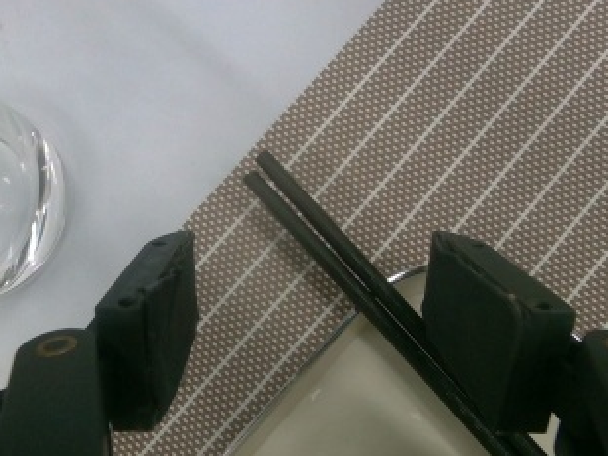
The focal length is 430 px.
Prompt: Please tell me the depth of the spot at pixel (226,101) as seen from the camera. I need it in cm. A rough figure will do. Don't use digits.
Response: fourteen centimetres

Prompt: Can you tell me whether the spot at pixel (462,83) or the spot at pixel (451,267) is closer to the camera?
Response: the spot at pixel (451,267)

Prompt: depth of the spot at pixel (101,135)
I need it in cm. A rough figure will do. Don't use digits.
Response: thirteen centimetres

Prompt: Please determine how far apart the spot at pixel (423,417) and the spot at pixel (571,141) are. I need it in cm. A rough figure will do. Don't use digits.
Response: ten centimetres

